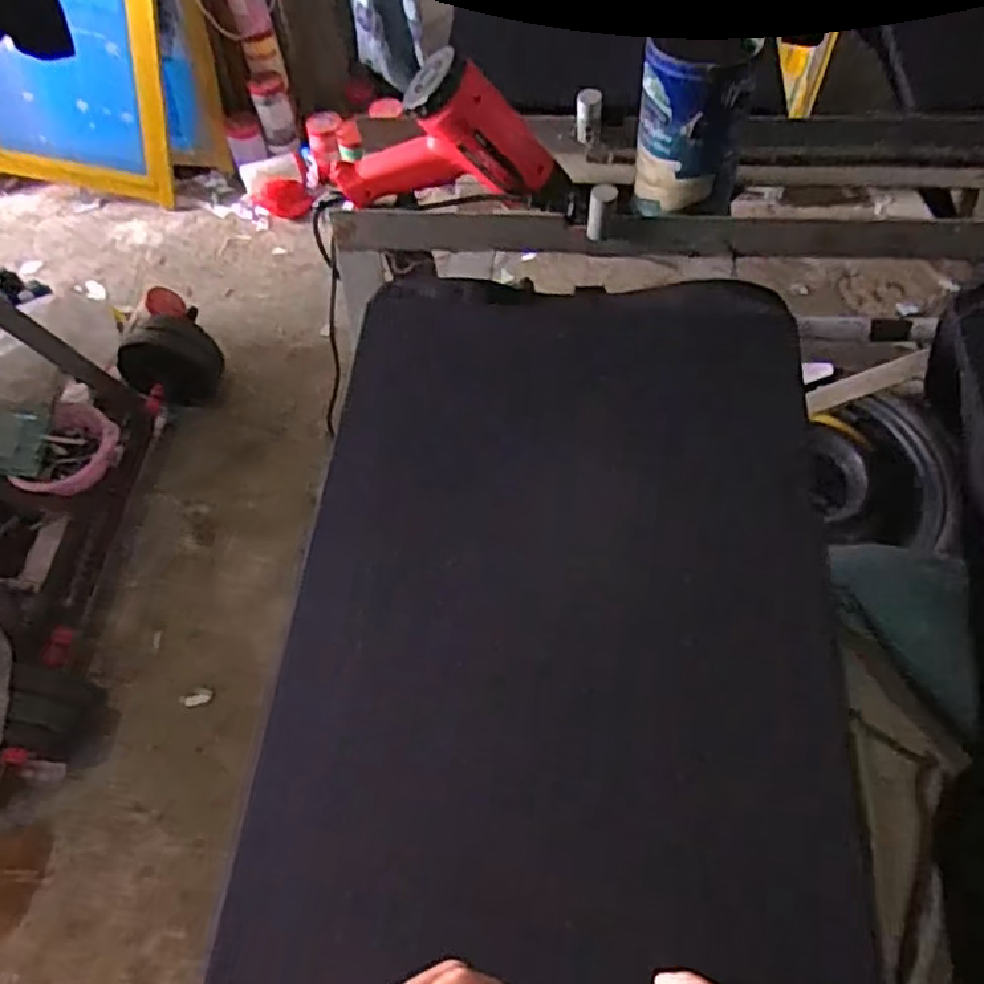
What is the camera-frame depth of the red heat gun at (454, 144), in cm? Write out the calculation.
Edge pixels: (329, 182), (573, 182)
Real size parallel to the image plane ≈ 24.3 cm
Apparent size = 573 - 329 = 244 px
Focal length ≈ 810 px
Distance = focal length * real size / apparent size = 810 * 24.3 / 244 = 80.7 cm
